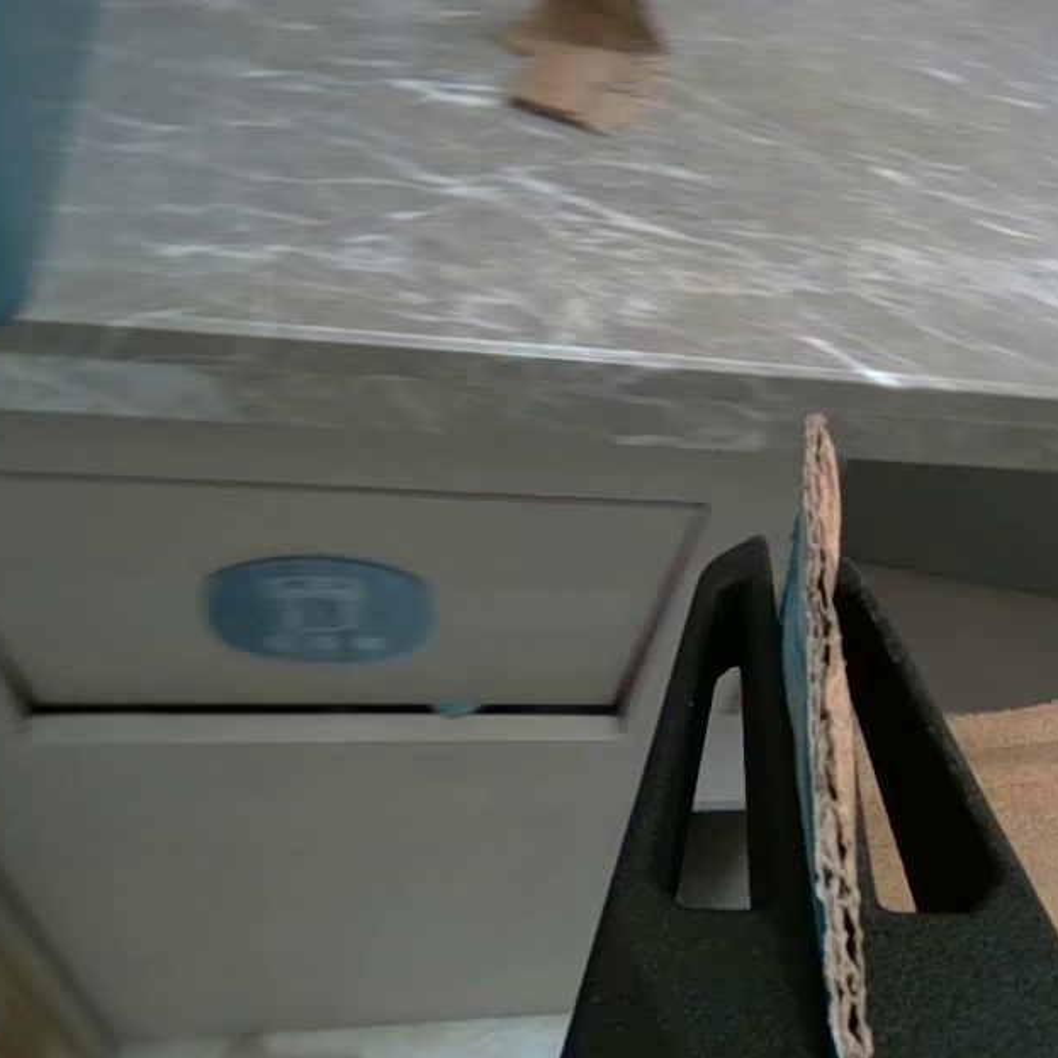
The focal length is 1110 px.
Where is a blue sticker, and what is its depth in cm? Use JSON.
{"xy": [311, 608], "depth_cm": 49.7}
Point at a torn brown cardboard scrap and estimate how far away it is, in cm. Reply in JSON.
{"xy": [590, 95], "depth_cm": 42.4}
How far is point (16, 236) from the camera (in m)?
0.285
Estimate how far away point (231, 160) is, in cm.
35.1
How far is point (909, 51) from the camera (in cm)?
51.1
